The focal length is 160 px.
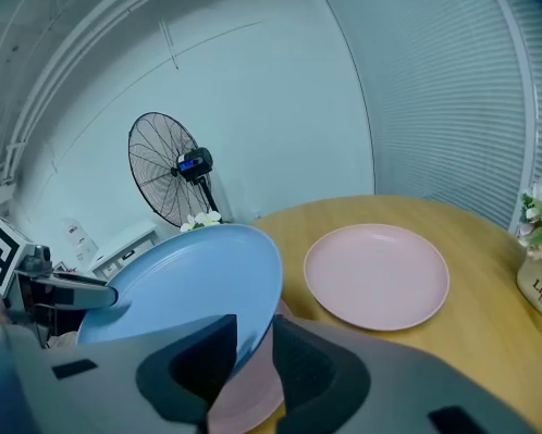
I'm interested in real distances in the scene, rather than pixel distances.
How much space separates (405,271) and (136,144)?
109.5 centimetres

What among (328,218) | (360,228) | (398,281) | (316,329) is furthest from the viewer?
(328,218)

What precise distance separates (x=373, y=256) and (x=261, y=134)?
4.279ft

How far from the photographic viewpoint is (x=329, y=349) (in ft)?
0.19

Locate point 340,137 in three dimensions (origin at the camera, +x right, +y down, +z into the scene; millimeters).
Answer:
(555, -639, 1237)

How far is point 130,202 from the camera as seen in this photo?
5.107 ft

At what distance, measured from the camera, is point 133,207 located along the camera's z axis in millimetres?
1579

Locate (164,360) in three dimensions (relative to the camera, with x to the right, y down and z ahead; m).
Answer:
(-0.040, 0.055, 0.042)

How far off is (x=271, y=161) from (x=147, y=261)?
1.33 m

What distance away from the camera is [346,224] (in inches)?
16.95

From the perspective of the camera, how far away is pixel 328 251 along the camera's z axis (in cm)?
32.8

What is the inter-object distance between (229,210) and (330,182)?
98.3cm

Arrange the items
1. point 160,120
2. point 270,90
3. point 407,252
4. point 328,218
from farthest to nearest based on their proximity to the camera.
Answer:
point 270,90
point 160,120
point 328,218
point 407,252

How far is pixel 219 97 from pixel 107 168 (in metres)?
1.54

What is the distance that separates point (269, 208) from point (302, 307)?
1356 mm

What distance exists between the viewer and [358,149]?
4.100 ft

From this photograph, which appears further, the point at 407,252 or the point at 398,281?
the point at 407,252

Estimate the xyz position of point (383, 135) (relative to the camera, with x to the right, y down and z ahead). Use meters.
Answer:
(0.783, -0.577, 0.997)

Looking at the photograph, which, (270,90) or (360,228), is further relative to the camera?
(270,90)

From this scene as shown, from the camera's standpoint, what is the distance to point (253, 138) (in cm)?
133.6

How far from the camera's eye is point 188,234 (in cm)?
21.3

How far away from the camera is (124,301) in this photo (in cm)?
14.4

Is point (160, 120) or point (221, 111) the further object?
point (221, 111)
